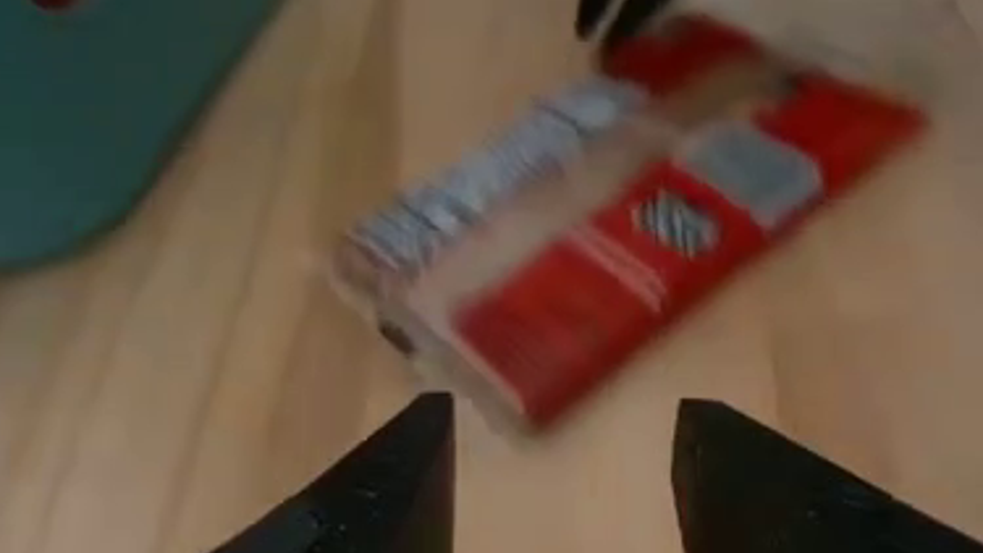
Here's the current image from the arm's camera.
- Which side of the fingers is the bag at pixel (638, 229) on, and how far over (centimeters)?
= right 3.1
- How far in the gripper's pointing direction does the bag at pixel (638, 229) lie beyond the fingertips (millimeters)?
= 146
